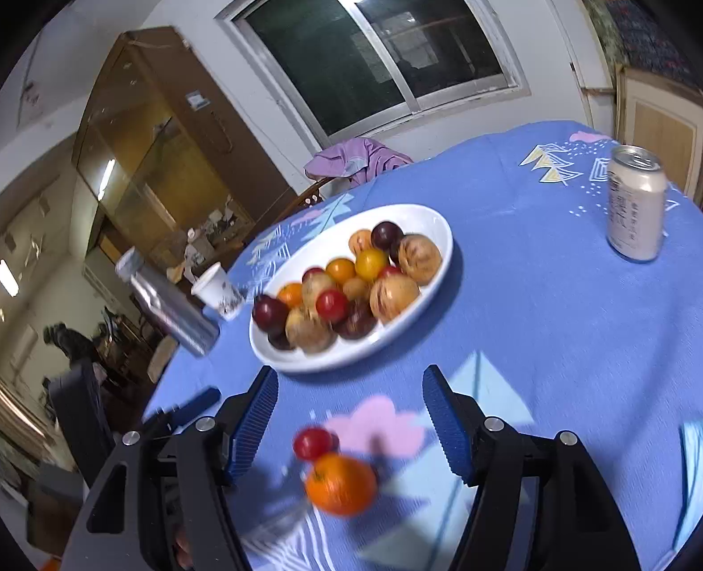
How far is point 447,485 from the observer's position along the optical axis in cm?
12.7

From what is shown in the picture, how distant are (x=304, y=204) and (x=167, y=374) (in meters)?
0.962

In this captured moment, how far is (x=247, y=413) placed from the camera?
0.080 meters

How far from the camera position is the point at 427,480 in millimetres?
137

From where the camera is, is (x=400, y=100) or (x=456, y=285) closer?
(x=456, y=285)

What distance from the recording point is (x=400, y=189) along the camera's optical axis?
46.3 centimetres

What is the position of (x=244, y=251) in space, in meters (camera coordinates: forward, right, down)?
(0.683, -0.281, -0.092)

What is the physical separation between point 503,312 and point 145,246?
6.959 ft

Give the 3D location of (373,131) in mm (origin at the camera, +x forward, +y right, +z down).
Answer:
(1292, 114, -822)

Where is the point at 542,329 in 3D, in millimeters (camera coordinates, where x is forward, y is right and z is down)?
(168, 144, 31)

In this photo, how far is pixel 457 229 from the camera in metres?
0.306

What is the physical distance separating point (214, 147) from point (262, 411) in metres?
1.318

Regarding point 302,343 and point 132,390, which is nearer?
point 302,343

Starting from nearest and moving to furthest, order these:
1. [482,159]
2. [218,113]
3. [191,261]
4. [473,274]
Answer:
[473,274] → [482,159] → [218,113] → [191,261]

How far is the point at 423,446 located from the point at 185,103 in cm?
146.8

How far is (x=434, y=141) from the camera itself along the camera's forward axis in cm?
114.4

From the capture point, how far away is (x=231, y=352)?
0.371m

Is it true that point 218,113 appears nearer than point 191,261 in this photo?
Yes

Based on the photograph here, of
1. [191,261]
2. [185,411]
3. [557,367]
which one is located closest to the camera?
[557,367]

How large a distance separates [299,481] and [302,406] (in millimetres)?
74

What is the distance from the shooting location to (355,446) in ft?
0.591

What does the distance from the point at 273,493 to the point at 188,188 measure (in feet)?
5.147

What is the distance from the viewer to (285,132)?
4.203 ft
